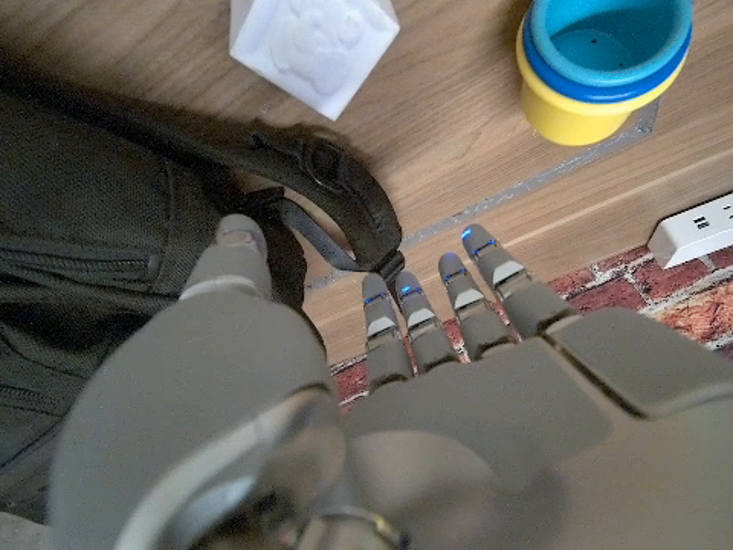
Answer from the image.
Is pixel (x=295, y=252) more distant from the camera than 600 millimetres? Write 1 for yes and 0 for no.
0
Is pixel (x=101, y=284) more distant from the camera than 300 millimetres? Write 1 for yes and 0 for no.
0
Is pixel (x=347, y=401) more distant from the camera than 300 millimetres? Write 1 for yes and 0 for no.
1
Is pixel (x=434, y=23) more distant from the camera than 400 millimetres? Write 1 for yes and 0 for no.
0
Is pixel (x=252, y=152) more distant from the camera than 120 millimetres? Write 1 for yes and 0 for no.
1
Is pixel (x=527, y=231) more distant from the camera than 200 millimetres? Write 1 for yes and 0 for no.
1
